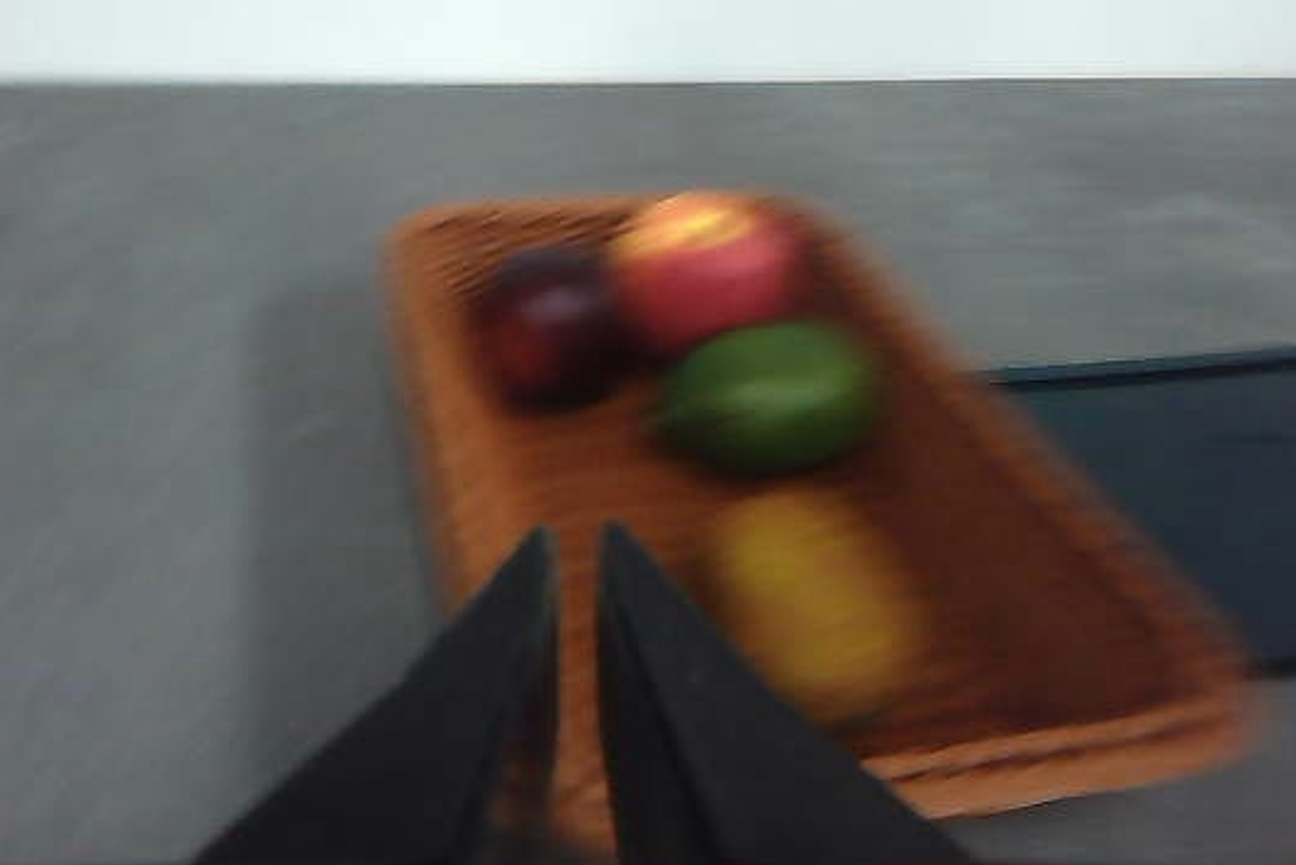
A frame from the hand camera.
I need the width of the green fruit at pixel (768, 400). Answer in centimeters. No need to be exact. Digits only. 5
For my depth test, please say which of the green fruit at pixel (768, 400) and the wicker basket at pixel (1077, 676) is the farther object. green fruit
Roughly how long would you say the green fruit at pixel (768, 400) is? Answer in centimeters. No need to be exact. Digits only. 8
